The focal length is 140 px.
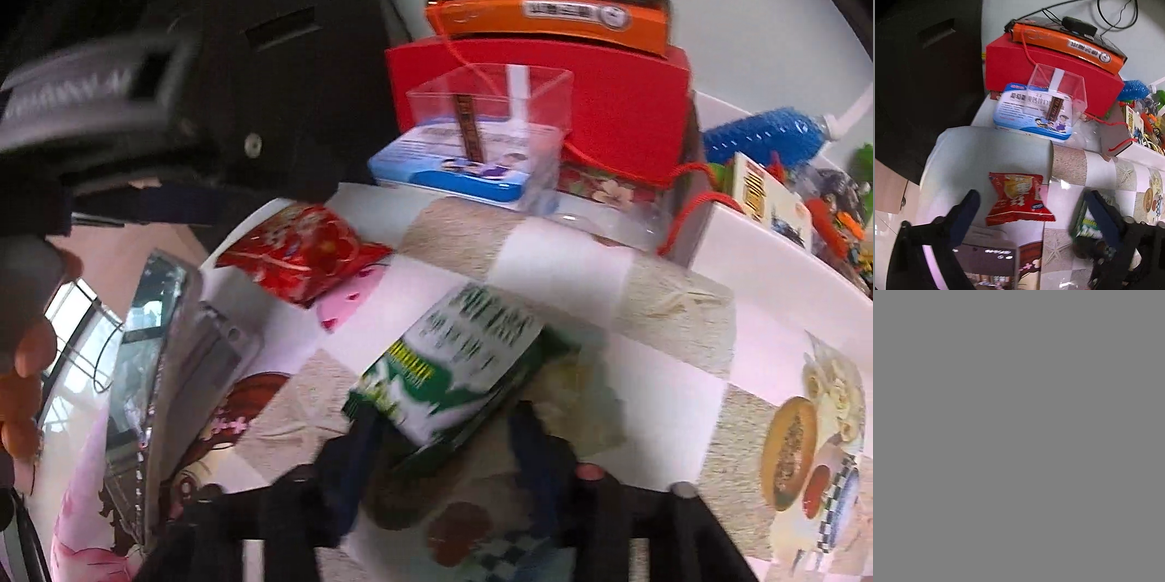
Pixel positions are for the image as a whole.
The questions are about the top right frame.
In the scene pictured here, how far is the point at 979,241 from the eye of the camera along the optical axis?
3.54 inches

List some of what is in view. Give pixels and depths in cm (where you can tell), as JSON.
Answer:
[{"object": "phone", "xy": [988, 261], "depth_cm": 8.5}, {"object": "blue tin", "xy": [1030, 124], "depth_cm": 22.9}, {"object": "orange case", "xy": [1067, 42], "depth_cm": 19.5}, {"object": "red box", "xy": [1033, 56], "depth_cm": 22.7}, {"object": "clear plastic box", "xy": [1055, 95]}, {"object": "red snack packet", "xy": [1019, 198], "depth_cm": 13.1}]

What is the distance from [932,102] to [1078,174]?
24.9cm

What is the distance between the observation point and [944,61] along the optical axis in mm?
167

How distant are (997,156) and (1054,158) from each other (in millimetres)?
83

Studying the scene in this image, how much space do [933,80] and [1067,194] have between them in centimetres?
25.9

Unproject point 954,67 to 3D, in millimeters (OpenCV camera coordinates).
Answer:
(-120, -140, 197)

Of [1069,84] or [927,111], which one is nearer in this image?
[927,111]

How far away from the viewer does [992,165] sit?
195mm

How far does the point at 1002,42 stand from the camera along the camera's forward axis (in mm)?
233

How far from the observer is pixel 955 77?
0.212 m

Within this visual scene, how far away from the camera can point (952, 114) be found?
0.246 metres

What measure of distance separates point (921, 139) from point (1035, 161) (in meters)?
0.184

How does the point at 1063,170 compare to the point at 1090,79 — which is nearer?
the point at 1063,170

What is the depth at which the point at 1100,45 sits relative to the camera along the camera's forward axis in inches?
7.16

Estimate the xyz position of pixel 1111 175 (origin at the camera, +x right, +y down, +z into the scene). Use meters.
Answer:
(0.147, 0.047, 0.182)

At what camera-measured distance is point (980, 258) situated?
8.5cm

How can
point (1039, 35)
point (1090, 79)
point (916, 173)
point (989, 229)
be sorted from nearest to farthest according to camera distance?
1. point (989, 229)
2. point (916, 173)
3. point (1039, 35)
4. point (1090, 79)
